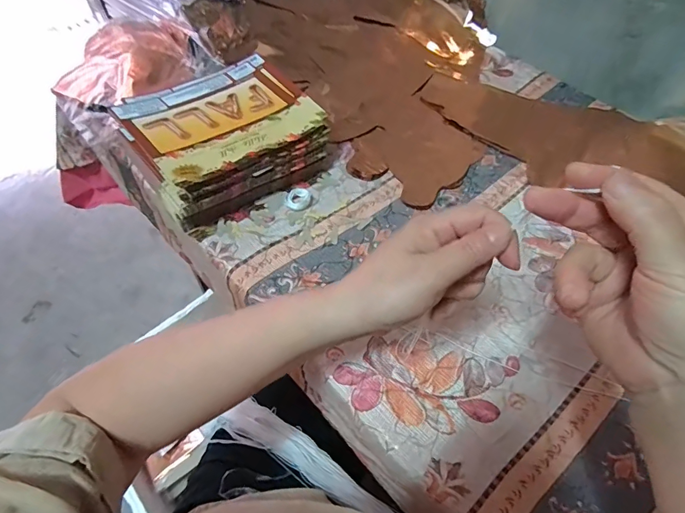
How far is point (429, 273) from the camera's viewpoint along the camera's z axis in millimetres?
246

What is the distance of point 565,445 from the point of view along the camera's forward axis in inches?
13.82

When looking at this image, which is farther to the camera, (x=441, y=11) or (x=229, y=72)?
(x=441, y=11)

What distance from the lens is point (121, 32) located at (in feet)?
2.065

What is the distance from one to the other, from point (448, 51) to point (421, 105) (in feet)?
0.484

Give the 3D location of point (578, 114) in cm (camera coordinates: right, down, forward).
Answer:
(34.0, -20.4, 61.4)

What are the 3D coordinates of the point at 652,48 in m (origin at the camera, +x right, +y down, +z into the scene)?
(0.401, -0.269, 0.559)

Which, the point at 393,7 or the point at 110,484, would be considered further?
the point at 393,7

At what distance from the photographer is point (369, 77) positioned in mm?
660

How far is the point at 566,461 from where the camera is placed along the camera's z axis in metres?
0.343

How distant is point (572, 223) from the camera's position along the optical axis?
0.222 meters

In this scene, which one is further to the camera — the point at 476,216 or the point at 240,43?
the point at 240,43

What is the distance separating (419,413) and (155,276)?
4.071 ft

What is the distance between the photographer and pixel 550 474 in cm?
33.5

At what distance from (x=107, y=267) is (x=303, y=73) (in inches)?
39.56

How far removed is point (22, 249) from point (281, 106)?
3.959ft

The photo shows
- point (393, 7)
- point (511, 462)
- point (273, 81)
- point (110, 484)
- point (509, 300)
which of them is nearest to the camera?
point (110, 484)

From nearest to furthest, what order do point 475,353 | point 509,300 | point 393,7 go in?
point 475,353
point 509,300
point 393,7

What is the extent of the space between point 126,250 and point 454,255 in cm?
131.6

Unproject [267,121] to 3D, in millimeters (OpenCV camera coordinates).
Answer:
(-92, -162, 499)

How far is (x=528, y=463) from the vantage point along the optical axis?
34.0 centimetres

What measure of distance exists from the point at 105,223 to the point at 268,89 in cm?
105.4

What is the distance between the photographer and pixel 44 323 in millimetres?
1183
